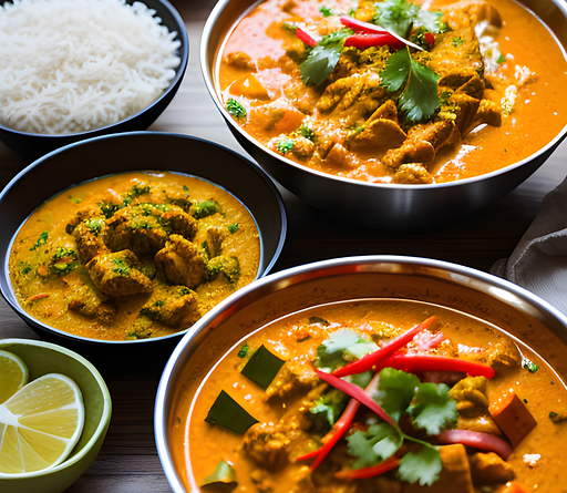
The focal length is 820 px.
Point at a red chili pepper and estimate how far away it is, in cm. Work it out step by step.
Position in the image: (434, 365)
Opposite edges: (379, 361), (493, 370)
Apparent size = √((493 − 379)² + (370 − 361)²) = 114 px
Physical size ≈ 5.7 cm
Distance = focal length × physical size ÷ apparent size = 820 × 5.7 ÷ 114 = 41.0 cm
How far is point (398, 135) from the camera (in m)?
0.53
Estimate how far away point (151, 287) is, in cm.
49.5
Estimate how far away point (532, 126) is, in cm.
55.1
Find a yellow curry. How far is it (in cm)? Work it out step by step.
Position in the image: (132, 256)
Opposite edges: (10, 276), (258, 236)
Apparent size = √((258 − 10)² + (276 − 236)²) = 251 px
Physical size ≈ 15.5 cm
Distance = focal length × physical size ÷ apparent size = 820 × 15.5 ÷ 251 = 50.6 cm
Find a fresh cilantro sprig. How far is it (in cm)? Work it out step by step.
Position in the image: (420, 414)
Opposite edges: (398, 473), (423, 383)
Apparent size = √((423 − 398)² + (473 − 383)²) = 93 px
Physical size ≈ 4.3 cm
Distance = focal length × physical size ÷ apparent size = 820 × 4.3 ÷ 93 = 37.9 cm
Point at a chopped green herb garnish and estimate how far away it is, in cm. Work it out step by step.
Position in the image: (411, 85)
Opposite edges: (393, 54), (430, 115)
Apparent size = √((430 − 393)² + (115 − 54)²) = 71 px
Physical size ≈ 4.6 cm
Distance = focal length × physical size ÷ apparent size = 820 × 4.6 ÷ 71 = 53.1 cm
